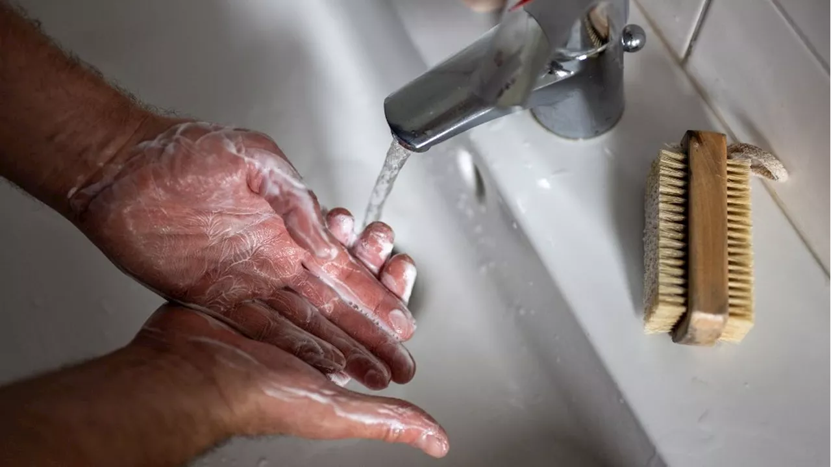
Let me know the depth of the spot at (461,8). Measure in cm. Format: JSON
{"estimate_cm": 51.1}
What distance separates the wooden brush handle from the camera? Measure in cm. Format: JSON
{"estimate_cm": 41.2}
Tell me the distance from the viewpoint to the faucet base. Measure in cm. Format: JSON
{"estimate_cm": 44.6}
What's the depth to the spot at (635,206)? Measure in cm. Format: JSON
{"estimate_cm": 45.9}
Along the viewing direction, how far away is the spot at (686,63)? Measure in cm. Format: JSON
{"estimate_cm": 48.0}
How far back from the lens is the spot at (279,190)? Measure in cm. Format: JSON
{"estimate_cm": 48.0}
